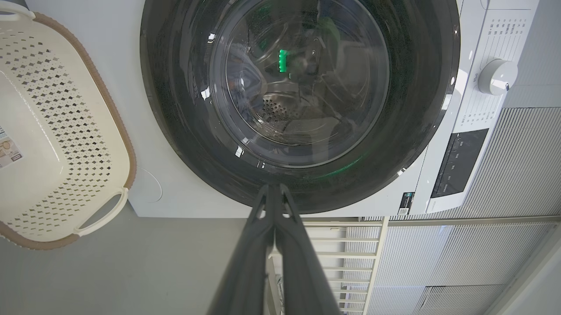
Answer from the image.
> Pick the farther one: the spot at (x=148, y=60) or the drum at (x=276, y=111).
the drum at (x=276, y=111)
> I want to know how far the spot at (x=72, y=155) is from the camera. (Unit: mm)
381 mm
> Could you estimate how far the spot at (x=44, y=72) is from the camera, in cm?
31.1 cm
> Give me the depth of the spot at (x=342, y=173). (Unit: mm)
381 mm
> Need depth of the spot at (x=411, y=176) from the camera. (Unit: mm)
395 mm
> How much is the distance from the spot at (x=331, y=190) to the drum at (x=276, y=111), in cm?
17.7 cm
